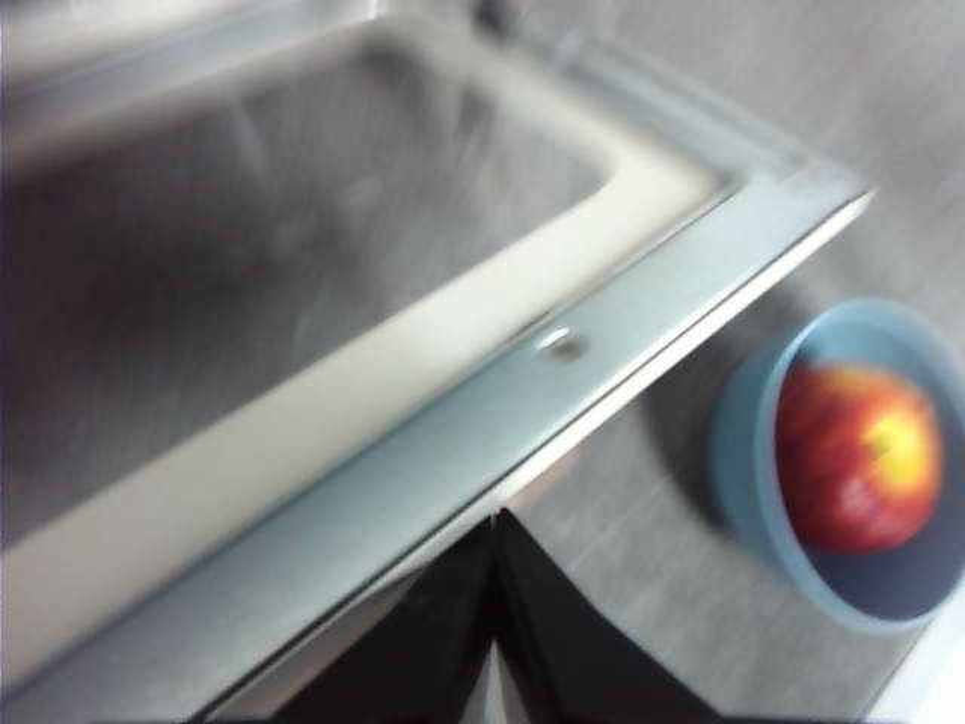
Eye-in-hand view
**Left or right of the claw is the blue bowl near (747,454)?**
Right

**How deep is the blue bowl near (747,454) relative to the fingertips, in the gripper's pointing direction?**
Approx. 0.122 meters

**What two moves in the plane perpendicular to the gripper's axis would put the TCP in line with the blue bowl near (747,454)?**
Right by 0.093 meters; down by 0.051 meters

